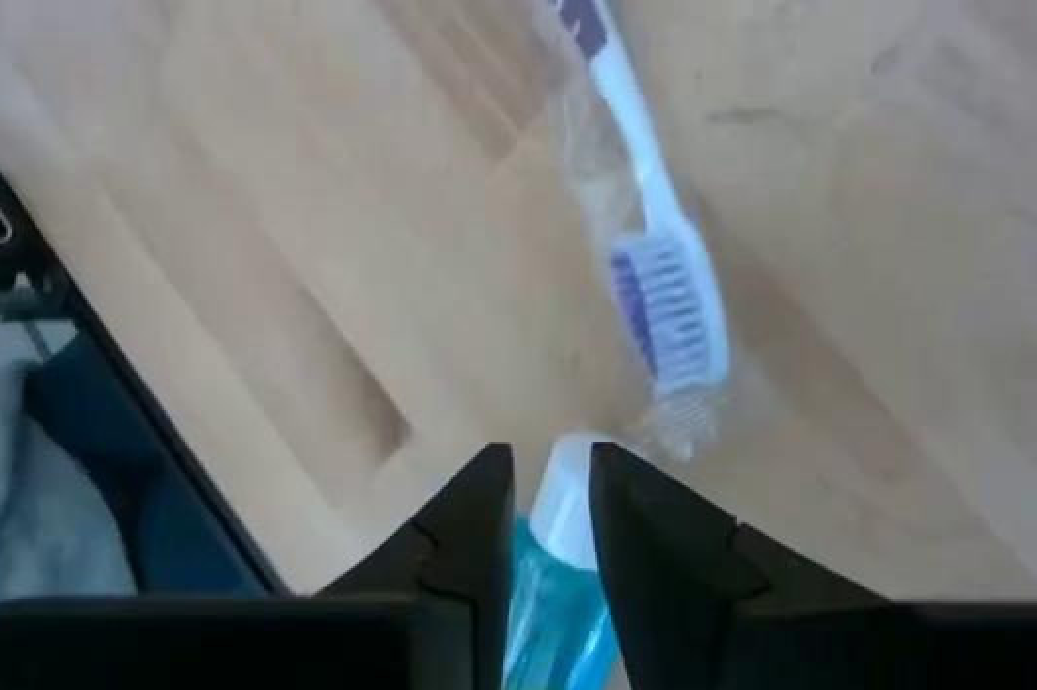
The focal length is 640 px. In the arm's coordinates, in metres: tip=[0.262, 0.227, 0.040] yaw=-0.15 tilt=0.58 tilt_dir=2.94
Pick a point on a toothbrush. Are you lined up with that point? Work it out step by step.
Toothbrush: pixel (667, 294)
Going straight down, the gripper lands at: (635, 393)
Gap right in the picture: about 0.005 m
Gap up in the picture: about 0.024 m
Picture right, in the arm's axes = (cos(yaw), sin(yaw)) = (cos(-0.15), sin(-0.15)) = (0.989, -0.149)
Picture up, in the arm's axes = (-sin(yaw), cos(yaw)) = (0.149, 0.989)
Move = gap right * picture right + gap up * picture up = 0.005 * (0.989, -0.149) + 0.024 * (0.149, 0.989) = (0.009, 0.023) m
Target = tip + move = (0.262, 0.227) + (0.009, 0.023) = (0.271, 0.250) m
Distance to move = sqrt(0.009^2 + 0.023^2) = 0.025 m
Lined up (within 0.02 m)? 0.025 >= 0.02, so no
